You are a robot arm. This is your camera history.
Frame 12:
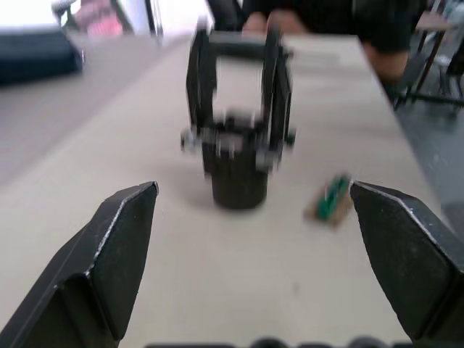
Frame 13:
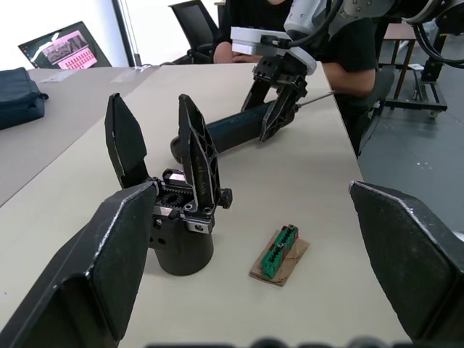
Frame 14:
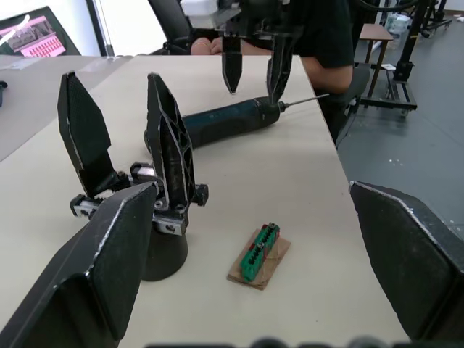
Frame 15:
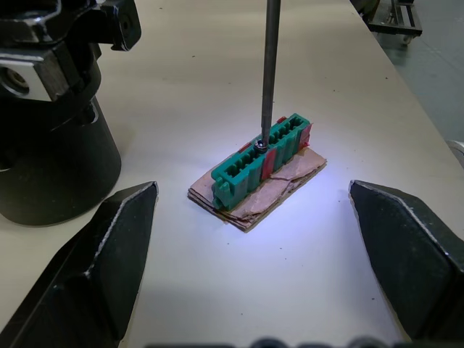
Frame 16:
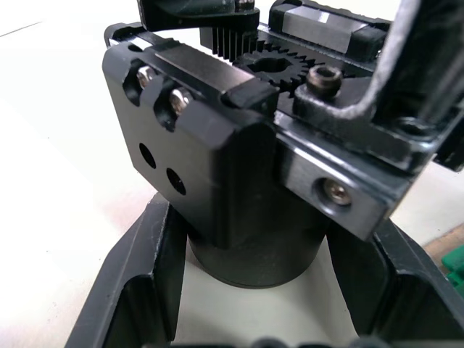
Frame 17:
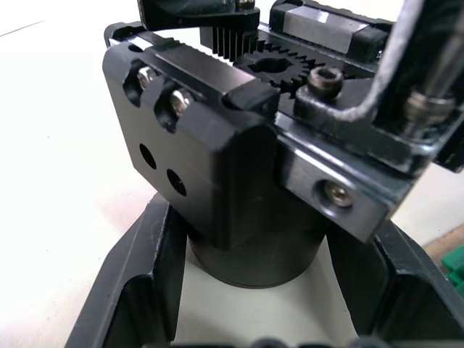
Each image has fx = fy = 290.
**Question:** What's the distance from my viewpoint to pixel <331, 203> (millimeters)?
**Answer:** 51 mm.

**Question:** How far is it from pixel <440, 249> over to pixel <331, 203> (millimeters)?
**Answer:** 72 mm.

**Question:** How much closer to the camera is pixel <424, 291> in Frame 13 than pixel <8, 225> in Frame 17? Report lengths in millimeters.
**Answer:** 37 mm.

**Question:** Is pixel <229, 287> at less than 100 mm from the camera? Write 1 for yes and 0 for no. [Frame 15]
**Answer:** 1

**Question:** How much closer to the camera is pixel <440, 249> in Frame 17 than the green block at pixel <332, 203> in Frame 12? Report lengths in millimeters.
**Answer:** 131 mm.

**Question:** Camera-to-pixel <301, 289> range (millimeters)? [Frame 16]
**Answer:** 89 mm.

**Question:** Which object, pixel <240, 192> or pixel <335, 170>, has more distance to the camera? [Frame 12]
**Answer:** Pixel <335, 170>.

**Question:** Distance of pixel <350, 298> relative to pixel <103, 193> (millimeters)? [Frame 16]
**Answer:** 93 mm.

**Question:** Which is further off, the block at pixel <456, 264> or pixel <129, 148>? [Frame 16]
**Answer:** The block at pixel <456, 264>.

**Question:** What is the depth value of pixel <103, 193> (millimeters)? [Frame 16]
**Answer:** 112 mm.

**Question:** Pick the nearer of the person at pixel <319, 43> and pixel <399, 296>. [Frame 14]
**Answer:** Pixel <399, 296>.

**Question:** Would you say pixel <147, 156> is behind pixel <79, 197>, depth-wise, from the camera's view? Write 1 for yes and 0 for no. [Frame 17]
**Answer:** 0

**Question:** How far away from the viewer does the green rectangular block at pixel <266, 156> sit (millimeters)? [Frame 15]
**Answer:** 101 mm.

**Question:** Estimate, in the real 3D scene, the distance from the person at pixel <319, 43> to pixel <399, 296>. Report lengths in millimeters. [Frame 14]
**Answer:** 787 mm.

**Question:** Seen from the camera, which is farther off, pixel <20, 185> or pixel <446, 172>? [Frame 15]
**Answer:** Pixel <446, 172>.

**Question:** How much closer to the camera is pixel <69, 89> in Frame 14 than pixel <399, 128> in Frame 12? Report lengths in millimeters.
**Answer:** 193 mm.

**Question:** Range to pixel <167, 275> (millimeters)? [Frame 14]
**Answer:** 203 mm.

